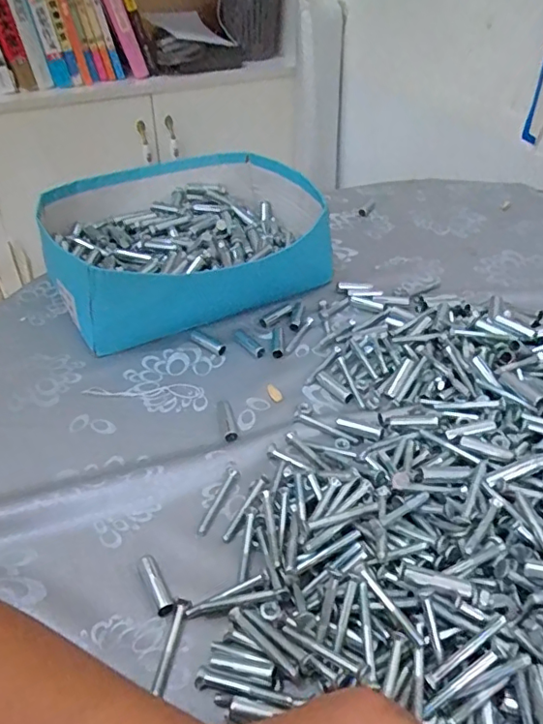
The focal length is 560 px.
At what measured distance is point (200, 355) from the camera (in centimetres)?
54.1

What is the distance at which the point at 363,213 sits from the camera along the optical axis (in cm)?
76.8

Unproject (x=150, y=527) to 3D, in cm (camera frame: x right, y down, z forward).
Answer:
(-8.7, 11.8, 39.7)

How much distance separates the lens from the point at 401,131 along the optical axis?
1134mm

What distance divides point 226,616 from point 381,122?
112.6cm

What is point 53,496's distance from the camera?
0.409 m

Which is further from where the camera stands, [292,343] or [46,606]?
[292,343]

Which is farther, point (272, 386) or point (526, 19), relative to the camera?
point (526, 19)

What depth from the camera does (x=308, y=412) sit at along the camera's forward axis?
0.478m

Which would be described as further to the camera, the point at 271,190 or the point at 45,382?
the point at 271,190

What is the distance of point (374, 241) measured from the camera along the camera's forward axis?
722 millimetres

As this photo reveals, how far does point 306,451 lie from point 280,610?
13.2 cm

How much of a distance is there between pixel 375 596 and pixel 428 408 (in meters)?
0.184

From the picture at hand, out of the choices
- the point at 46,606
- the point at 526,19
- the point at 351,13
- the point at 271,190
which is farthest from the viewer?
the point at 351,13

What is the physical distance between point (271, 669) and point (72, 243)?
464 mm

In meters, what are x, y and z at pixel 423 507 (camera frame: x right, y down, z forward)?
(0.104, 0.100, 0.382)

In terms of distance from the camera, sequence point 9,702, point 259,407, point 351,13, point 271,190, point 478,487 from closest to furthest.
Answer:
point 9,702 → point 478,487 → point 259,407 → point 271,190 → point 351,13

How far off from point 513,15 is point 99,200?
2.376ft

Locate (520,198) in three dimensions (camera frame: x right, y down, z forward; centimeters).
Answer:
(36.2, -23.8, 81.4)

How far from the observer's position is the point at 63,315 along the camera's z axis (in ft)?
1.939

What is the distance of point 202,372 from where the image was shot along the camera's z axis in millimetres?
525

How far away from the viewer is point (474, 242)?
0.721 metres

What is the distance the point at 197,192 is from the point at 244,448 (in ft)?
1.289
